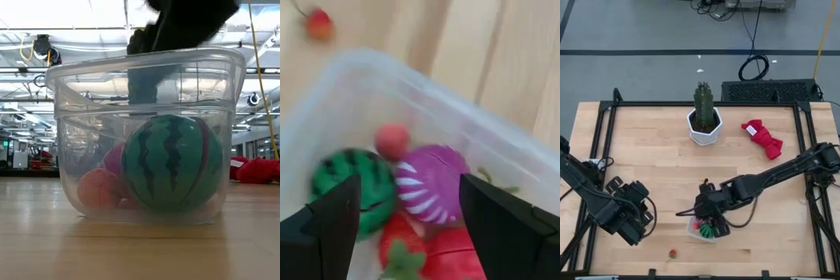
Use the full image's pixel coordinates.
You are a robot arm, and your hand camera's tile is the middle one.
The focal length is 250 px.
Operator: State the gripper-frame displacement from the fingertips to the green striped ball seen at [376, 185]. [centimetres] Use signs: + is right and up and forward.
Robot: -1.6, -2.1, 3.5
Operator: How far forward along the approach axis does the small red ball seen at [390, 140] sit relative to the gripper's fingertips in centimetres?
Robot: 7.3
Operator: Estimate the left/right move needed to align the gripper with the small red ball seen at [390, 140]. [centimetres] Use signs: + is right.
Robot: -0.7
